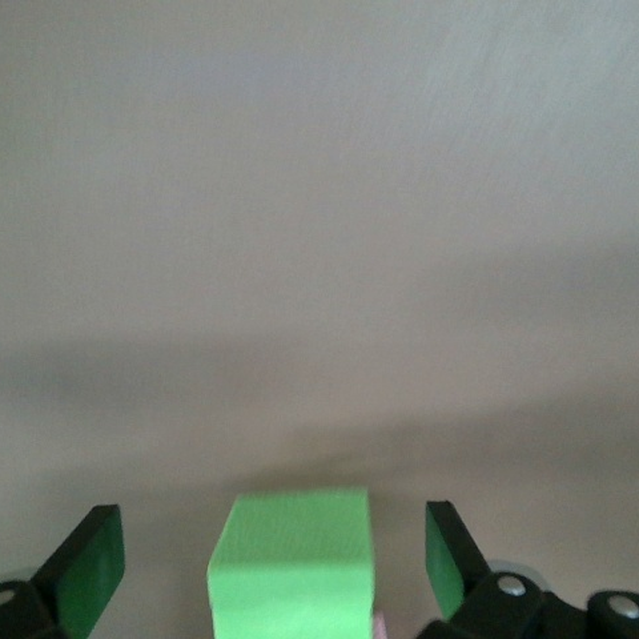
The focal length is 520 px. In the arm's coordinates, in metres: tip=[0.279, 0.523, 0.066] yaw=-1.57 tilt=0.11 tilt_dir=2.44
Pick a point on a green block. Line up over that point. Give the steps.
Green block: at (290, 573)
Where the gripper would land: (296, 422)
Error right in the picture: about 0.004 m
Error up in the picture: about -0.020 m
Picture right, in the arm's axes = (cos(yaw), sin(yaw)) = (cos(-1.57), sin(-1.57)) = (0.001, -1.000)
Picture up, in the arm's axes = (-sin(yaw), cos(yaw)) = (1.000, 0.001)
Move = error right * picture right + error up * picture up = 0.004 * (0.001, -1.000) + (-0.020) * (1.000, 0.001) = (-0.020, -0.004) m
Goal = tip + move = (0.279, 0.523) + (-0.020, -0.004) = (0.259, 0.519) m
Distance to move = sqrt((-0.020)^2 + (-0.004)^2) = 0.02040 m
Lined up before moving (within 0.02 m)? 0.02040 >= 0.02, so no
